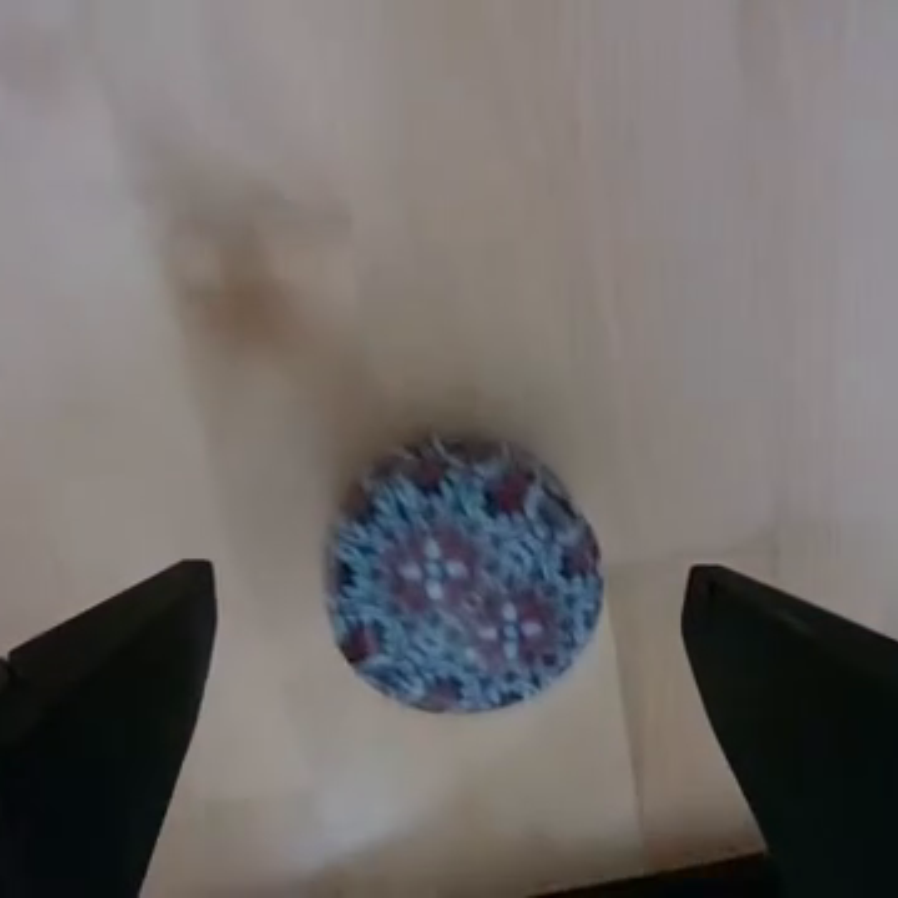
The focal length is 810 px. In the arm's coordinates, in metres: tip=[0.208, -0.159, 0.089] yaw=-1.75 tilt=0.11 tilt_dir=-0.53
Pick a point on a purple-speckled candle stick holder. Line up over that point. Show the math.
Purple-speckled candle stick holder: at (457, 574)
Spot straight below the gripper: (409, 474)
Gap right in the picture ≈ 0.010 m
Gap up in the picture ≈ -0.022 m
Picture right, in the arm's axes = (cos(yaw), sin(yaw)) = (cos(-1.75), sin(-1.75)) = (-0.178, -0.984)
Picture up, in the arm's axes = (-sin(yaw), cos(yaw)) = (0.984, -0.178)
Move = gap right × picture right + gap up × picture up = 0.010 × (-0.178, -0.984) + (-0.022) × (0.984, -0.178) = (-0.023, -0.006) m
Target = tip + move = (0.208, -0.159) + (-0.023, -0.006) = (0.185, -0.165) m
Length of the move = √((-0.023)² + (-0.006)²) = 0.024 m
Lined up already (within 0.02 m)? 0.024 ≥ 0.02, so no
